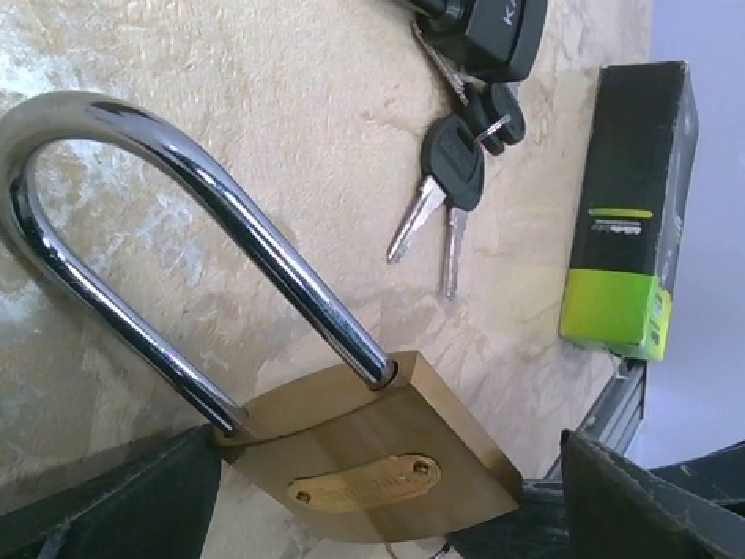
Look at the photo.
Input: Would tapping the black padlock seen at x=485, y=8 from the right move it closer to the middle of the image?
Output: yes
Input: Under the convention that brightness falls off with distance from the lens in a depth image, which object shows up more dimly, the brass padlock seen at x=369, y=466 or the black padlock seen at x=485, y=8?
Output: the black padlock
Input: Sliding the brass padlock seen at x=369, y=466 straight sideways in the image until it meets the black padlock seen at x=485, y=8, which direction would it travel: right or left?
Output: right
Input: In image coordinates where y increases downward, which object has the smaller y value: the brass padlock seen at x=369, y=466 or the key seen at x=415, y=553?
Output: the brass padlock
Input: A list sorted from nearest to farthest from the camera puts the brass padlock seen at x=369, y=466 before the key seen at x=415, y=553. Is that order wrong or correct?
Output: correct
